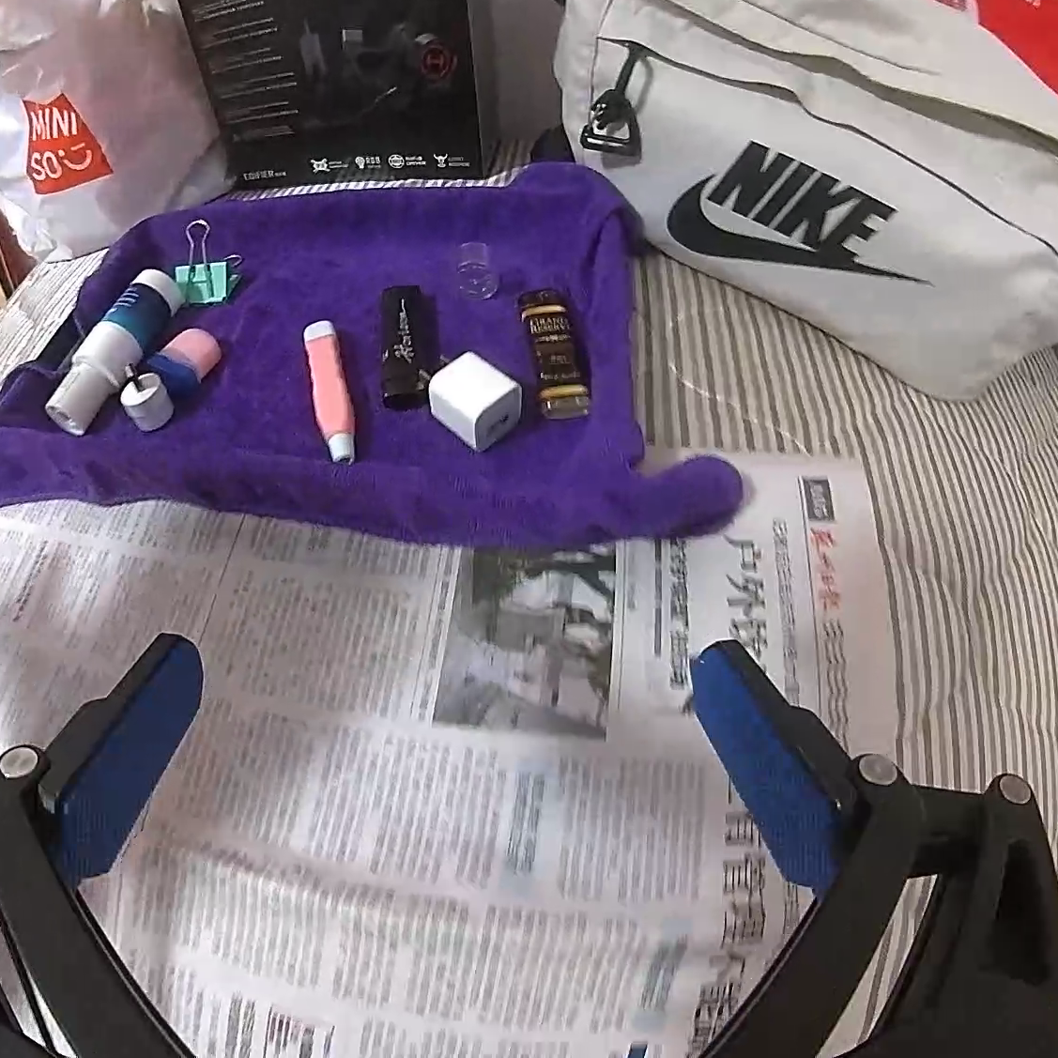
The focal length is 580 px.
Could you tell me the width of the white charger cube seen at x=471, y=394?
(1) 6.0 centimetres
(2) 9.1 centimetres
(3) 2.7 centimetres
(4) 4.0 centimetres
4
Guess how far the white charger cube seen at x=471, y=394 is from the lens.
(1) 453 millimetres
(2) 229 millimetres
2
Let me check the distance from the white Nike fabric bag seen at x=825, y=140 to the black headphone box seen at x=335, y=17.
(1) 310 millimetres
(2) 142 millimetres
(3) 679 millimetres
1
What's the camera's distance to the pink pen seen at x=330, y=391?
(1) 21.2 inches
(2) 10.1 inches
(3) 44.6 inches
2
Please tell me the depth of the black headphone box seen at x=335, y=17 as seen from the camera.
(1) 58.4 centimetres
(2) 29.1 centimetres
2
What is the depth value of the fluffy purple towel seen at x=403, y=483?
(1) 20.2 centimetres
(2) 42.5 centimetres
1
